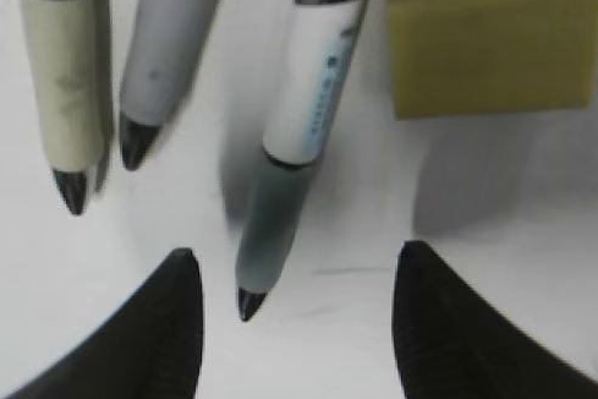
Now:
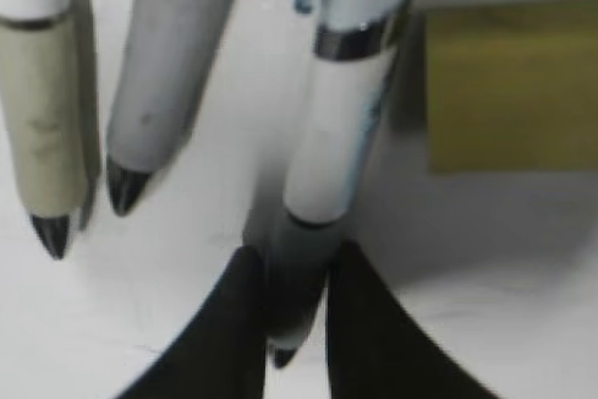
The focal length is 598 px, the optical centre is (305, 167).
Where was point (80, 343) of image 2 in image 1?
[92, 302]
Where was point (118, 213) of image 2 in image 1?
[128, 168]
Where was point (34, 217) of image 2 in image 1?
[56, 171]
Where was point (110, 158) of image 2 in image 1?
[123, 113]
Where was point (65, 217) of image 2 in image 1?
[83, 173]
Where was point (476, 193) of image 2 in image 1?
[440, 145]
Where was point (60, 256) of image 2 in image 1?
[78, 212]
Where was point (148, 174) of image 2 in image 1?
[155, 128]
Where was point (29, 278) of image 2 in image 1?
[48, 238]
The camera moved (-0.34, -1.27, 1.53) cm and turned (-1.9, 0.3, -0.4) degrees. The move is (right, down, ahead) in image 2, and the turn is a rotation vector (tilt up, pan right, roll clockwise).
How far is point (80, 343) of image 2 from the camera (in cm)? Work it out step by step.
In image 1: (92, 302)
Lens distortion: small
Corrected for the turn = (92, 302) rotated by (1.9, -0.3, 0.4) degrees = (89, 280)
Parallax in y = 280 - 343 = -63 px
Pixels from centre = 280 - 167 = 113 px
Depth = (focal length * move down - pixels from centre * move ahead) / parallax = (598 * (-1.27) - 113 * 1.53) / (-63) = (-759.46 - 172.89) / (-63) = -932.35 / (-63) = 14.8 cm
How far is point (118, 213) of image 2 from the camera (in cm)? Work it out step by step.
In image 1: (128, 168)
Lens distortion: small
Corrected for the turn = (128, 168) rotated by (1.9, -0.3, 0.4) degrees = (125, 147)
Parallax in y = 147 - 213 = -66 px
Pixels from centre = 147 - 167 = -20 px
Depth = (focal length * move down - pixels from centre * move ahead) / parallax = (598 * (-1.27) - (-20) * 1.53) / (-66) = (-759.46 - (-30.6)) / (-66) = -728.86 / (-66) = 11.0 cm
